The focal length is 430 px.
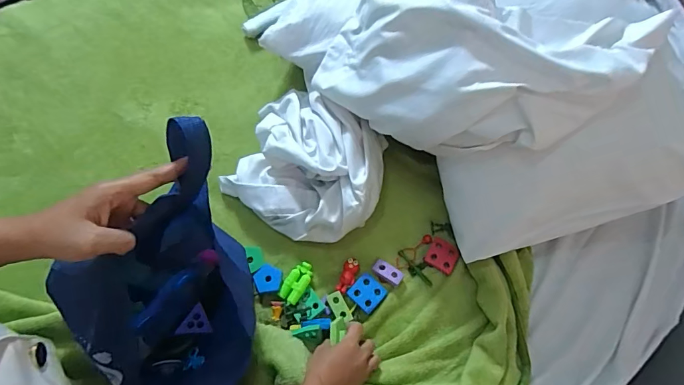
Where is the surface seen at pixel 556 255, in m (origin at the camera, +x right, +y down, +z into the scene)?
(0.389, 0.115, 0.776)

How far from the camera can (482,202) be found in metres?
0.67

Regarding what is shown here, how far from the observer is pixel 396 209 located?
774mm

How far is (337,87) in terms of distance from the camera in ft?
2.35

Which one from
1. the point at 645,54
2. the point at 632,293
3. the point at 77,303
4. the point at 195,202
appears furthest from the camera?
the point at 632,293

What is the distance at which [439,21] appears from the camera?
22.91 inches

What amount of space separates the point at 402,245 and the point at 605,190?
1.081 feet

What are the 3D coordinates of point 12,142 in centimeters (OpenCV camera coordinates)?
(-63.0, -9.6, 81.6)

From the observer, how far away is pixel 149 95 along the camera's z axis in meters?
0.85

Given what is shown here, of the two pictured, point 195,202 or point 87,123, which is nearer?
point 195,202

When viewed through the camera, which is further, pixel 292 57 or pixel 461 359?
pixel 292 57

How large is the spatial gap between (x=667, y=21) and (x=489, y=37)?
26.1 cm

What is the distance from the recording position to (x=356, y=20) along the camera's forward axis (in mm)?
718

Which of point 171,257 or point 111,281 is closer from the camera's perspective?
point 171,257

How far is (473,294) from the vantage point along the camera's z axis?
2.376 ft

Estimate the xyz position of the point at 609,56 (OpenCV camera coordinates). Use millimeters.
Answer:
(360, -183, 574)

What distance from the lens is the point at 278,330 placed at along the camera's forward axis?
680 mm

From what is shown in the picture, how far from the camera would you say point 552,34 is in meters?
0.61

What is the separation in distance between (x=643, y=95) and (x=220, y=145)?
2.313ft

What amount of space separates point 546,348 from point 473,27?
20.78 inches

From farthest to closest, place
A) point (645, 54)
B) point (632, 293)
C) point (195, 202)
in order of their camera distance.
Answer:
point (632, 293) > point (645, 54) > point (195, 202)

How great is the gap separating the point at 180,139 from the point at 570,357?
688 mm

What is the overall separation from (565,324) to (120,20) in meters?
1.06
